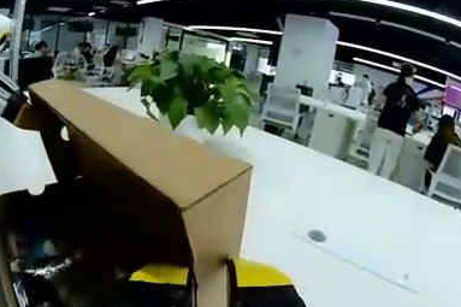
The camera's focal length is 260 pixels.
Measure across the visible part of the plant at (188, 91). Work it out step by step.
True size ≈ 34.9 cm
Opposite edges: (129, 81), (252, 103)
Size in the image = √((252 - 129)² + (103 - 81)²) = 125 px
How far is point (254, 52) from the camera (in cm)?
549.0
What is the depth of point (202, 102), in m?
0.648
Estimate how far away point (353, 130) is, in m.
2.875
